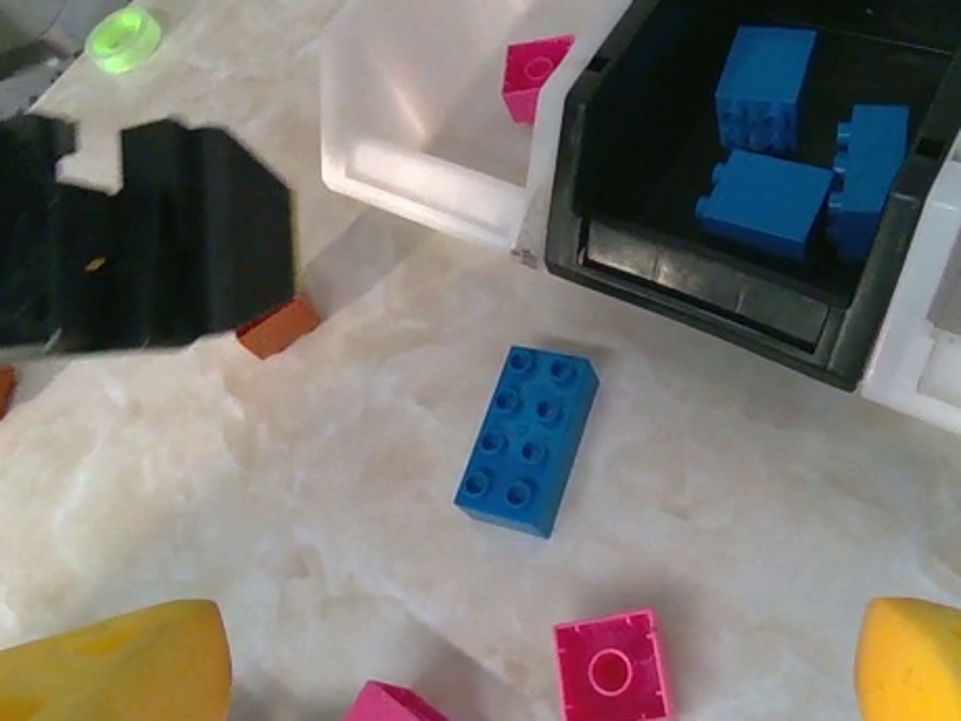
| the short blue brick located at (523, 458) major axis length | 2.5 inches |
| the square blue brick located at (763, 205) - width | 1.5 inches |
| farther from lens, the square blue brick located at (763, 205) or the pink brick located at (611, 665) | The square blue brick |
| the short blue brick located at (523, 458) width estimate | 1.4 inches |
